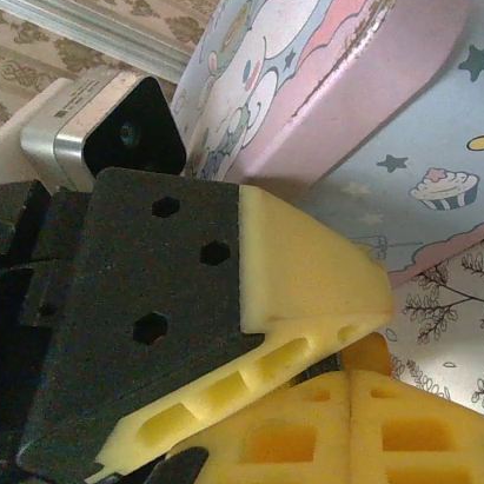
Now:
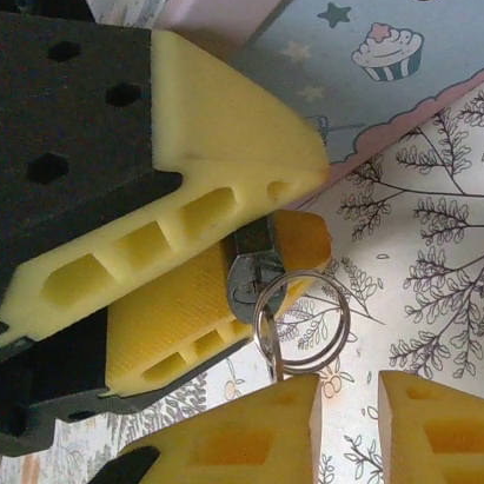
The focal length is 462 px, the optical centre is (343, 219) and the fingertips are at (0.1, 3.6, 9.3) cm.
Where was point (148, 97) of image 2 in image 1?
[237, 257]
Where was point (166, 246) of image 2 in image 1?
[244, 387]
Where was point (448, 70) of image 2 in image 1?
out of view
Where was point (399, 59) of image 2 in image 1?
[456, 193]
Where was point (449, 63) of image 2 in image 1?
out of view
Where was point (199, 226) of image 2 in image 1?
[275, 368]
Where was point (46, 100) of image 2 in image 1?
[151, 256]
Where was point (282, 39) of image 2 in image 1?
[343, 181]
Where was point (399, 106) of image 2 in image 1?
[457, 228]
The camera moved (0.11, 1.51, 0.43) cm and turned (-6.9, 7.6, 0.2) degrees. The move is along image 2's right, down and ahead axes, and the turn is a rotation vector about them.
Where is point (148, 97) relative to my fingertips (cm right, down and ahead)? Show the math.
Match in image 1: (237, 257)
Lens distortion: small
With the camera's turn undone = (237, 257) rotated by (6.9, -7.6, -0.2) degrees = (170, 202)
Parallax in y = 202 - 97 = 105 px
Pixels from centre = 202 - 219 = -17 px
Depth = (focal length * move down - pixels from centre * move ahead) / parallax = (462 * 1.51 - (-17) * 0.43) / 105 = (697.62 - (-7.31)) / 105 = 704.93 / 105 = 6.7 cm
Right of the camera = (x - centre x) * depth / focal length = (148 - 343) * 6.7 / 462 = -2.8 cm
Down from the camera = (y - centre y) * depth / focal length = (97 - 219) * 6.7 / 462 = -1.8 cm
From the fingertips = (right, down, depth) - fingertips = (-2.8, -1.8, 6.7) - (0.1, 3.6, 9.3) = (-2.9, -5.4, -2.6) cm
If I closed now, would that point be between the fingertips? no
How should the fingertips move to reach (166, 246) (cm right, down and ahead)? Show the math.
Match in image 1: (244, 387)
Lens distortion: small
With the camera's turn undone = (244, 387) rotated by (6.9, -7.6, -0.2) degrees = (183, 332)
Parallax in y = 332 - 246 = 86 px
Pixels from centre = 332 - 219 = 113 px
Depth = (focal length * move down - pixels from centre * move ahead) / parallax = (462 * 1.51 - 113 * 0.43) / 86 = (697.62 - 48.59) / 86 = 649.03 / 86 = 7.5 cm
Right of the camera = (x - centre x) * depth / focal length = (166 - 343) * 7.5 / 462 = -2.9 cm
Down from the camera = (y - centre y) * depth / focal length = (246 - 219) * 7.5 / 462 = 0.4 cm
From the fingertips = (right, down, depth) - fingertips = (-2.9, 0.4, 7.5) - (0.1, 3.6, 9.3) = (-3.0, -3.2, -1.8) cm
If I closed now, would that point be between the fingertips? no
